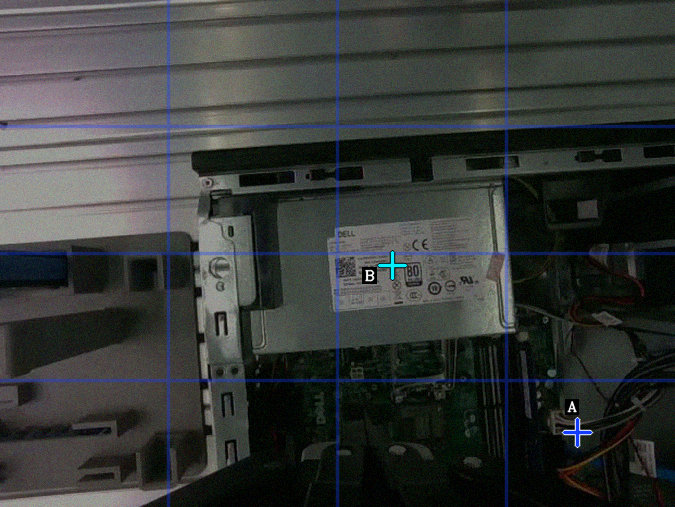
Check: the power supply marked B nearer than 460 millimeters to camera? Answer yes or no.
yes
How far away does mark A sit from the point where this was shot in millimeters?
329 millimeters
